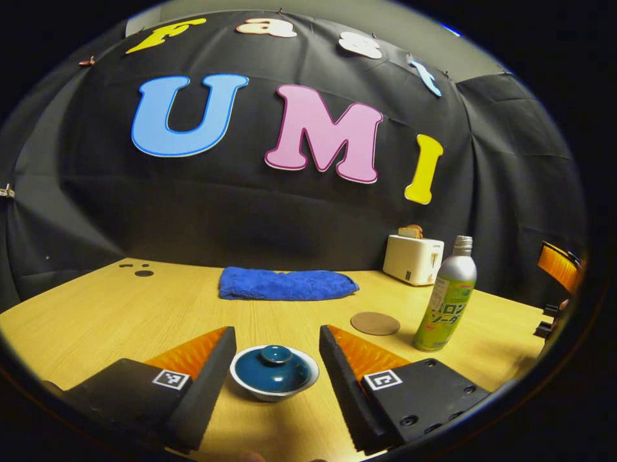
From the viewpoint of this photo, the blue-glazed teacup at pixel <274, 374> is 11cm away.
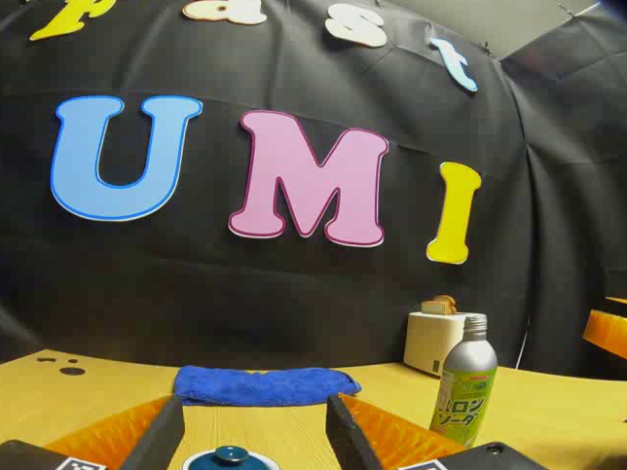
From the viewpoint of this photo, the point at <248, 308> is 63cm away.
